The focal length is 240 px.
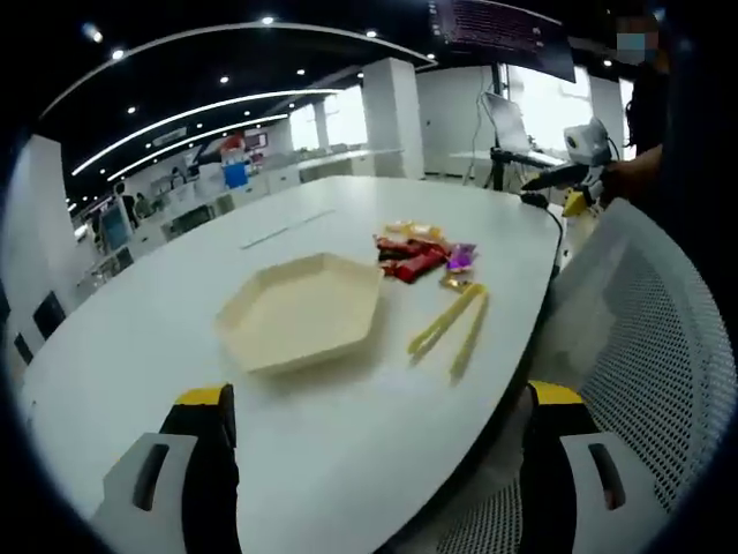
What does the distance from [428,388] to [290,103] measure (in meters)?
6.89

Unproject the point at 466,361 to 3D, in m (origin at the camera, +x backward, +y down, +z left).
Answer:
(-0.216, 0.077, -0.086)

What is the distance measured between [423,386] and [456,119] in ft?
16.88

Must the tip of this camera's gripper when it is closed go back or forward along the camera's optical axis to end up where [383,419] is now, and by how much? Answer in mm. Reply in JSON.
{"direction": "forward", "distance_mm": 53}

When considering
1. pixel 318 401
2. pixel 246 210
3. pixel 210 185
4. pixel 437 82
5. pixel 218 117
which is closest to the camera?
pixel 318 401

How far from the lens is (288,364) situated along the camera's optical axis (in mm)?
201

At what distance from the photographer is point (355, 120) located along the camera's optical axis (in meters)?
4.51

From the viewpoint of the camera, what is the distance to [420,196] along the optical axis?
725 millimetres

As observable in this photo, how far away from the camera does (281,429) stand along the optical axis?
0.559 ft

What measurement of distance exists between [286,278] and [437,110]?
5.23 metres

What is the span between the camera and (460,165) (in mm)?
4332

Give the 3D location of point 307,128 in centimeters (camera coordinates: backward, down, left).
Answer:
(-500.5, -379.5, 174.0)

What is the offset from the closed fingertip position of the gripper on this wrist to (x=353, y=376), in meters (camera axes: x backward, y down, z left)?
(-0.093, 0.038, 0.020)

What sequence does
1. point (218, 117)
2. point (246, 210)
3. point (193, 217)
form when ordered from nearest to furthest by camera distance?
point (246, 210), point (193, 217), point (218, 117)

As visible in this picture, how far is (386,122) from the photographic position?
3.77 metres

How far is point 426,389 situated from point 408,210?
50.5 centimetres

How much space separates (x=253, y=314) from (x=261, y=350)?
7.5cm

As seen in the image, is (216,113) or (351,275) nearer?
(351,275)

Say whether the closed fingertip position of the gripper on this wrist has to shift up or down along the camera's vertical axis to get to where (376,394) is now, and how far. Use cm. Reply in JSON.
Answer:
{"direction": "down", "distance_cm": 4.8}

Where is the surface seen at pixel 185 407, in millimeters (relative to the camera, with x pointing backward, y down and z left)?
(-65, 50, 77)

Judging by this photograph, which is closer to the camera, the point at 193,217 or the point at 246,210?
the point at 246,210

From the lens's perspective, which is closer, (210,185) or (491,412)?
(491,412)

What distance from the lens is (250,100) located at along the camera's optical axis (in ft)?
13.43

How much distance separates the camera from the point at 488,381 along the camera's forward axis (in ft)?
0.63

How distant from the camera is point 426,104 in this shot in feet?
13.35

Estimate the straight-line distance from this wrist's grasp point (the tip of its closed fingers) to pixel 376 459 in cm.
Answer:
8.5

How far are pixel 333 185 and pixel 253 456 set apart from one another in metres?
1.08
